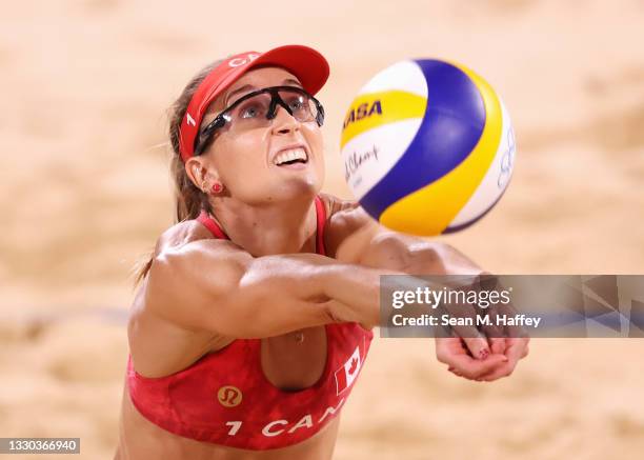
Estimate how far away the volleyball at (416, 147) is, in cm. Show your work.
Endpoints: (427, 58), (427, 236)
Actual size ~ 19.8 cm
Size in the image = 236 - 58 = 178 px
Focal length ~ 6630 px
Depth = focal length * actual size / size in the image = 6630 * 19.8 / 178 = 737.5 cm
